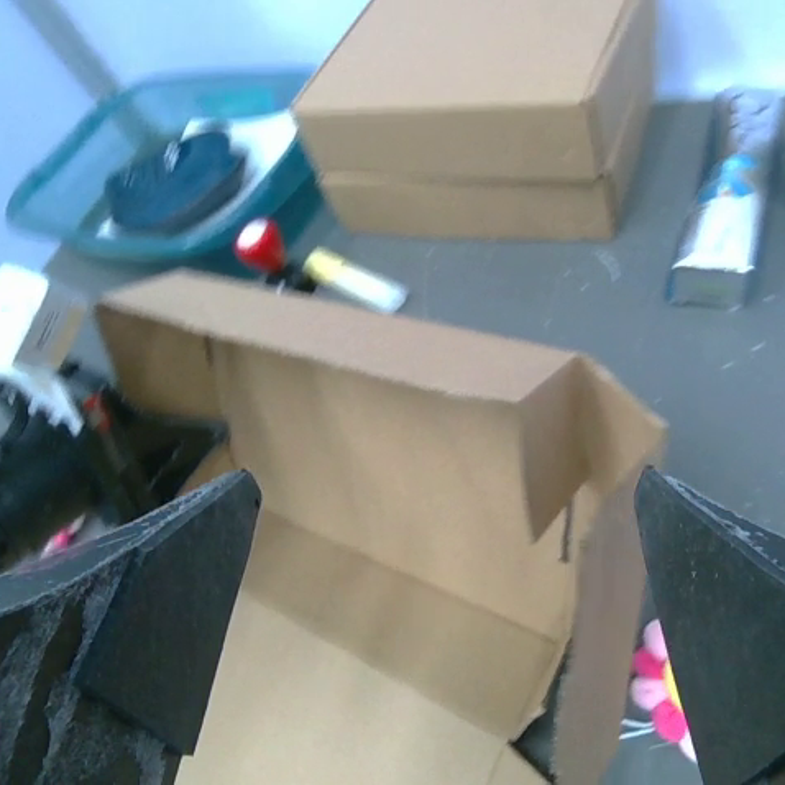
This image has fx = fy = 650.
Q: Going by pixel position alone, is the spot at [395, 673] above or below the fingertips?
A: below
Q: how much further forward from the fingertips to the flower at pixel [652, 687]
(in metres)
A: 0.015 m
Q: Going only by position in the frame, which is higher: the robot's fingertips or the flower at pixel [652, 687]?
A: the robot's fingertips
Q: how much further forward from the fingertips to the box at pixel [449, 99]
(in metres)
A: 0.383 m
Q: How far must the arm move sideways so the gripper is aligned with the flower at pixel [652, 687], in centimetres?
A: right: 10.1 cm
